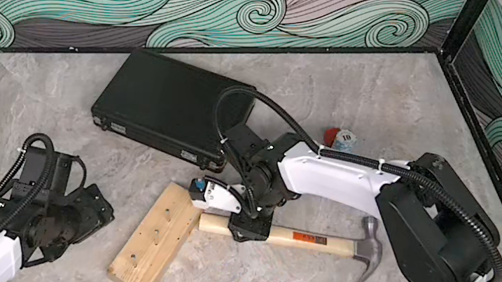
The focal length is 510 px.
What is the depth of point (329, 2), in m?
1.188
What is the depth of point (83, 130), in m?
1.087
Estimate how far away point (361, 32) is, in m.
1.244
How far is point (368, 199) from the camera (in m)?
0.565
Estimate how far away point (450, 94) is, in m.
1.146
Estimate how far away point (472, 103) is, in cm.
119.1
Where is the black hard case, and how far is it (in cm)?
(160, 101), 129.6 cm
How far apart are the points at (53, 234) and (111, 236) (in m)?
0.265
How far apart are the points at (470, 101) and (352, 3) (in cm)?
36.0
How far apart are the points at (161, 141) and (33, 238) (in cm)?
44.2
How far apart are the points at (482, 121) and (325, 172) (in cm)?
72.9
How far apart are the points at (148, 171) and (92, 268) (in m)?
0.217
